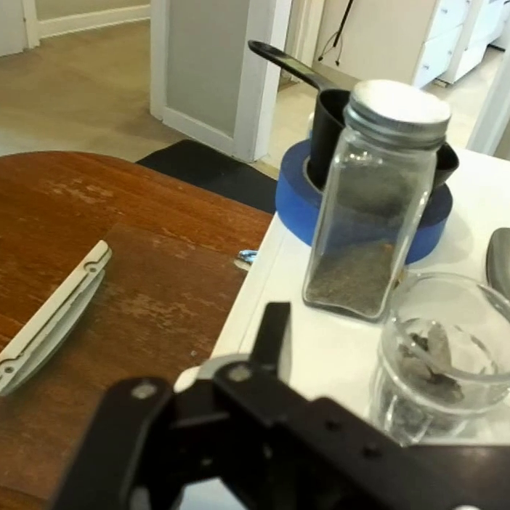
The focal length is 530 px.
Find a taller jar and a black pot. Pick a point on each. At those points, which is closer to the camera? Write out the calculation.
Taller jar: at (381, 169), depth ≈ 21.5 cm
Black pot: at (333, 95), depth ≈ 31.5 cm
Depths: 21.5 < 31.5
Closer: taller jar
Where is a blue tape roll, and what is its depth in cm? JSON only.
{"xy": [297, 195], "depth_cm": 29.8}
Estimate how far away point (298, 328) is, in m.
0.250
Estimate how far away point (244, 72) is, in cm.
213.1
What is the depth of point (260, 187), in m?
2.206
